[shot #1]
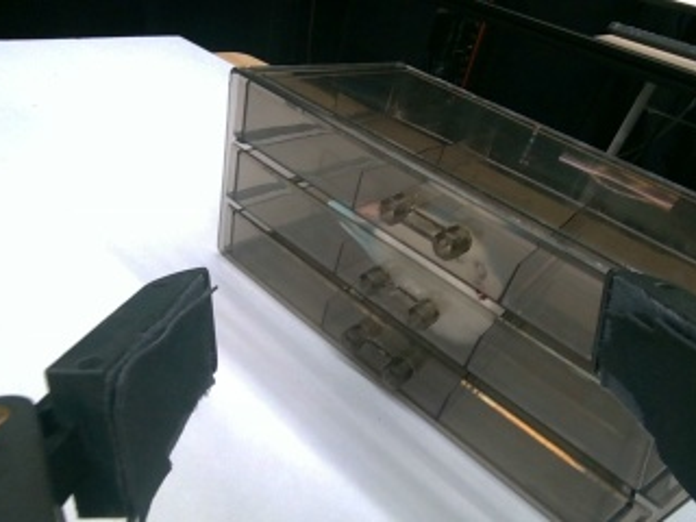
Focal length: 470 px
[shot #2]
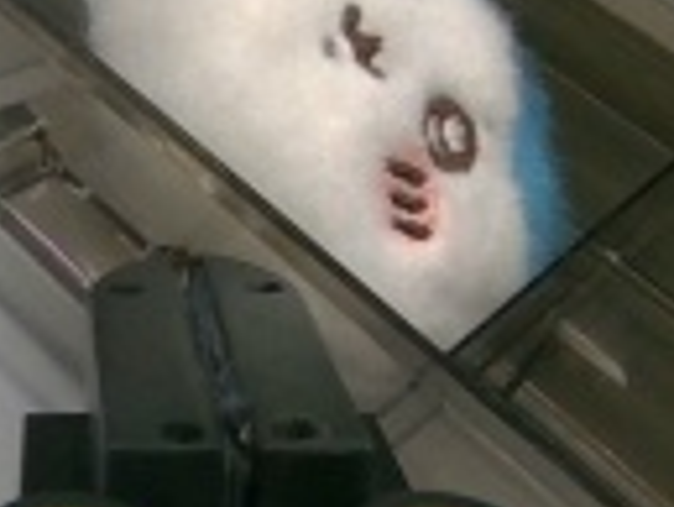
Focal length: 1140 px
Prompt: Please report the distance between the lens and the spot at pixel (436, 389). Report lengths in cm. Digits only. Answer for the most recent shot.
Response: 8.9

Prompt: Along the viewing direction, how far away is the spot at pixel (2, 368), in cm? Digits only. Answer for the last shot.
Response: 15.9

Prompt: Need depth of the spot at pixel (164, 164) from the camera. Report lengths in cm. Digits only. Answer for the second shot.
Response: 9.6

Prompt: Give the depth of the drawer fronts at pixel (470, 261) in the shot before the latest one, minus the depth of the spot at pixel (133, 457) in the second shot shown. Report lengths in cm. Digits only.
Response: 9.6

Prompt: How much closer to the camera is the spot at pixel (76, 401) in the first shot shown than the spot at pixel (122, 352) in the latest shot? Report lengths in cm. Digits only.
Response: 2.2

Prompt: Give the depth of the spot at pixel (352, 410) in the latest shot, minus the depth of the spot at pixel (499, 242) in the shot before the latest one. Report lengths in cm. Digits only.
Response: -8.0

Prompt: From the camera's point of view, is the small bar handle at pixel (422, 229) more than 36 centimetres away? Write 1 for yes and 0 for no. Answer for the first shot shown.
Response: 0

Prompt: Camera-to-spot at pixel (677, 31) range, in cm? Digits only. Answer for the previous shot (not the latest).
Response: 126.3

